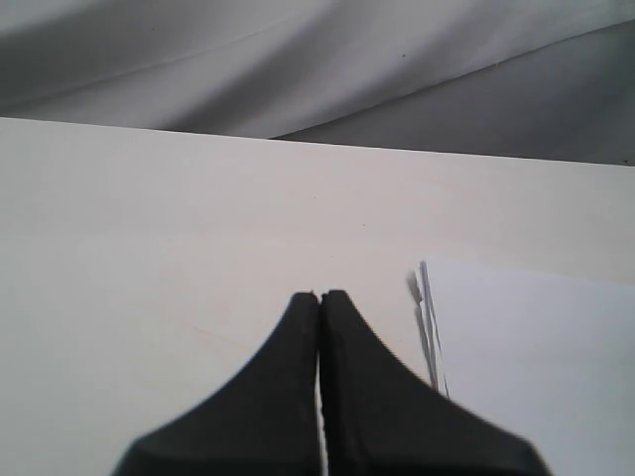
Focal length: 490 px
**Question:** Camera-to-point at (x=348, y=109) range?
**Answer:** 94.7 centimetres

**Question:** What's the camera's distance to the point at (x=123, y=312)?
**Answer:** 38.4 centimetres

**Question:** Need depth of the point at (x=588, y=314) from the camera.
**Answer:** 43.2 centimetres

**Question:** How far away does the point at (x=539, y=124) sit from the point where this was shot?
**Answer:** 102.8 centimetres

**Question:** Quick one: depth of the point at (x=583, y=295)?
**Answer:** 45.5 centimetres

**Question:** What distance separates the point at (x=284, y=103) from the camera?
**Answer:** 92.1 centimetres

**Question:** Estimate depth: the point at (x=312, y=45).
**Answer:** 86.5 centimetres

